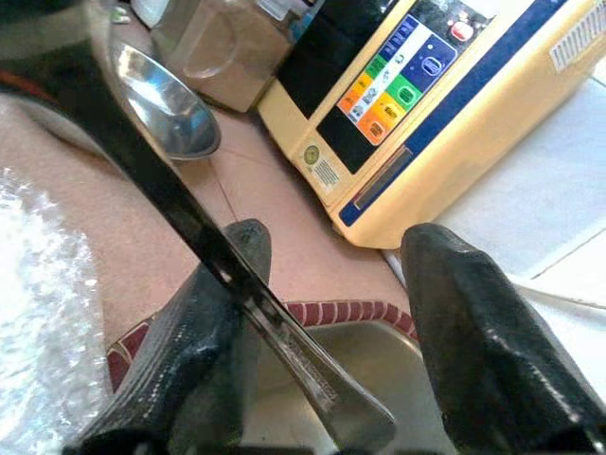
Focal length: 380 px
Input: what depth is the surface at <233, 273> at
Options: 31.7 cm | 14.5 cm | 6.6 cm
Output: 6.6 cm
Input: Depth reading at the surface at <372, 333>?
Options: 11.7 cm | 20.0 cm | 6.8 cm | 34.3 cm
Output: 34.3 cm
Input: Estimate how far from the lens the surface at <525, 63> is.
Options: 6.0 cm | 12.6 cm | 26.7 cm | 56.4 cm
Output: 26.7 cm
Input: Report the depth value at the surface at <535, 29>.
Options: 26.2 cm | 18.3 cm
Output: 26.2 cm
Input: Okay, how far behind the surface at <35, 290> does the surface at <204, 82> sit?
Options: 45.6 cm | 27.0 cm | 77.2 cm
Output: 27.0 cm
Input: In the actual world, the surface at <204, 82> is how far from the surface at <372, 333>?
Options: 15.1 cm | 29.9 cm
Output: 29.9 cm
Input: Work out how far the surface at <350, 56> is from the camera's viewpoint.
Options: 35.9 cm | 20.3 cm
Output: 35.9 cm
